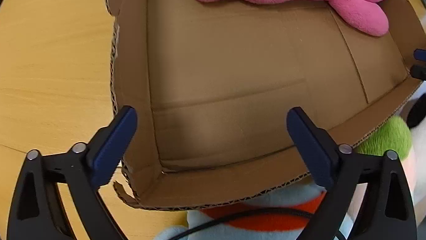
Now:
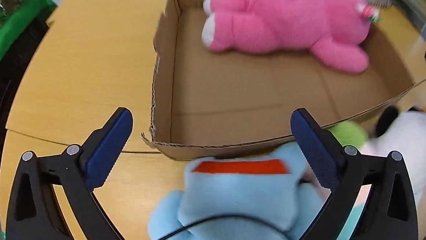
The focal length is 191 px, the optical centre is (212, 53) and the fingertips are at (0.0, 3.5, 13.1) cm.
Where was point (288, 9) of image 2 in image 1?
out of view
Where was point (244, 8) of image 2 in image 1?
out of view
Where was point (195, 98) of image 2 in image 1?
[181, 78]
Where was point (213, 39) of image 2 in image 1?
out of view
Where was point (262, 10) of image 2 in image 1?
out of view
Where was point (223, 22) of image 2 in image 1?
out of view
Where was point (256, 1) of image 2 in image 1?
out of view
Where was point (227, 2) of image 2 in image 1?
out of view
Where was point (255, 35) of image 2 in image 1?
out of view
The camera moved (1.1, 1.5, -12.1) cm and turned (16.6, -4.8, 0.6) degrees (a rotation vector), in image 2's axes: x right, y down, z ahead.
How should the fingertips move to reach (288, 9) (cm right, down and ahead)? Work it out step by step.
Match in image 1: out of view, so can't triangulate
Depth by eye ≈ 29.4 cm
Right of the camera ≈ 12.6 cm
Down from the camera ≈ -7.2 cm
Offset = (right, down, depth) - fingertips = (12.6, -7.2, 29.4) - (0.0, 3.5, 13.1) = (12.6, -10.7, 16.3) cm
Would the fingertips close on that exact spot? no
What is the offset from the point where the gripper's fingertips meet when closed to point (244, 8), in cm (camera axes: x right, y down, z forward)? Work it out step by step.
Match in image 1: out of view, so can't triangulate
Depth by eye ≈ 35.0 cm
Right of the camera ≈ 6.2 cm
Down from the camera ≈ -8.4 cm
Offset = (right, down, depth) - fingertips = (6.2, -8.4, 35.0) - (0.0, 3.5, 13.1) = (6.2, -11.9, 21.9) cm
Would the fingertips close on that exact spot? no
